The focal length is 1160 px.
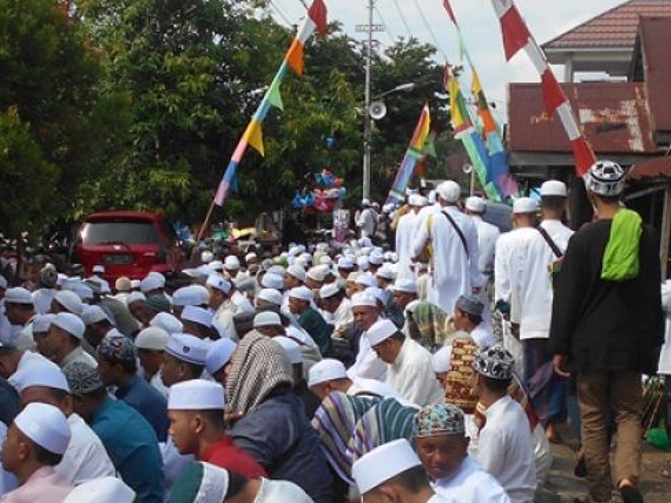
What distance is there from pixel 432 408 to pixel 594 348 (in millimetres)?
2630

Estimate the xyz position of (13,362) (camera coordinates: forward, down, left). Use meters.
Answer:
(7.52, 0.73, 2.13)

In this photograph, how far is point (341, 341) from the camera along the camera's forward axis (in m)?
10.7

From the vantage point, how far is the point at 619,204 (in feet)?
25.8

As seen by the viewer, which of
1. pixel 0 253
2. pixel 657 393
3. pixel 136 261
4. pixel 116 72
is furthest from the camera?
pixel 116 72

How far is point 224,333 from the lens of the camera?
1035 centimetres

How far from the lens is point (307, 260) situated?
1762 cm

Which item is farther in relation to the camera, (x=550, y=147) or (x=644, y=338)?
(x=550, y=147)

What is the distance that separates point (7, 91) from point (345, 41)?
29.0 meters

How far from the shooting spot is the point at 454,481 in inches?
198

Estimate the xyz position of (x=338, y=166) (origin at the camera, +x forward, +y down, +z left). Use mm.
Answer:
(35078, -2515, -83)

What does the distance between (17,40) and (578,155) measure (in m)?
8.12

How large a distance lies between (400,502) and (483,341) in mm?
3513

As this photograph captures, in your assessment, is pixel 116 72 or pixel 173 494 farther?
pixel 116 72

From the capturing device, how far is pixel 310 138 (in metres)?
27.1

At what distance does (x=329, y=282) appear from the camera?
14.7 m

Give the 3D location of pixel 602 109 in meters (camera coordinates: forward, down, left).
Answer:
(18.92, -2.25, -4.24)

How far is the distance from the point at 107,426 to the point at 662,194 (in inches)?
426

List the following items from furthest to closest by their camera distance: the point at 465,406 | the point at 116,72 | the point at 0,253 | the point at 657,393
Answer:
the point at 116,72
the point at 0,253
the point at 657,393
the point at 465,406

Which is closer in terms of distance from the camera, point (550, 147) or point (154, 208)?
point (550, 147)

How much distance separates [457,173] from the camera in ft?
199

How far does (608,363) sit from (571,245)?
2.67 feet

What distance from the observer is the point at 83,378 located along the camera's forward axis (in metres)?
6.30
